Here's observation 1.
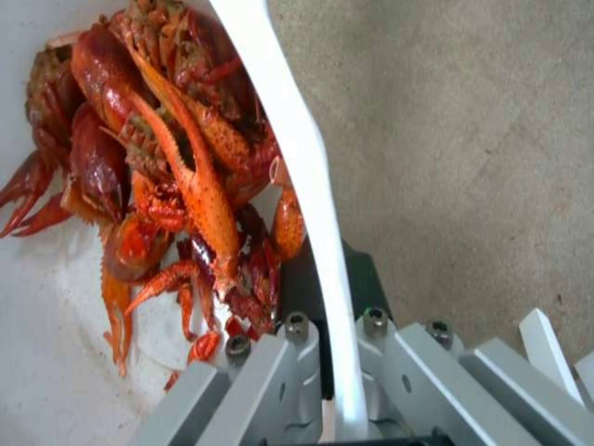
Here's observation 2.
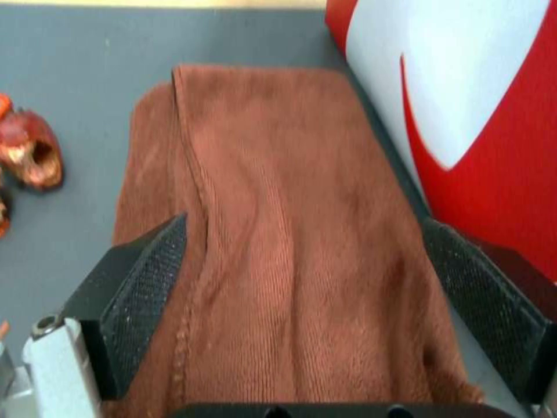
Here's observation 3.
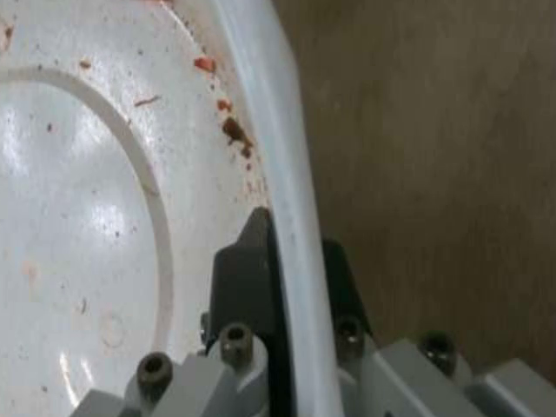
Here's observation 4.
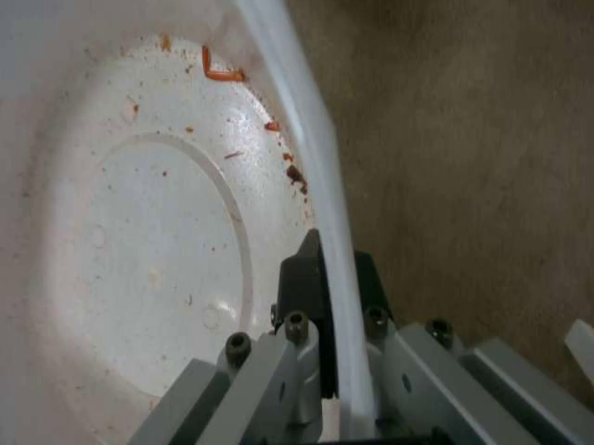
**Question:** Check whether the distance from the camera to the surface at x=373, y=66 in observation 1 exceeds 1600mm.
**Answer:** no

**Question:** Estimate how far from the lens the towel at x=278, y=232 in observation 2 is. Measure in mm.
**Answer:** about 144mm

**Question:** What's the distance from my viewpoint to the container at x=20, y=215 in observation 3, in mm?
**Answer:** about 175mm

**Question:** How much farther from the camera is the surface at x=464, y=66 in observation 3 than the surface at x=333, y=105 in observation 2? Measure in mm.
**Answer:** 614mm

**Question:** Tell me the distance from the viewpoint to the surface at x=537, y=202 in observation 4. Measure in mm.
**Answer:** about 654mm

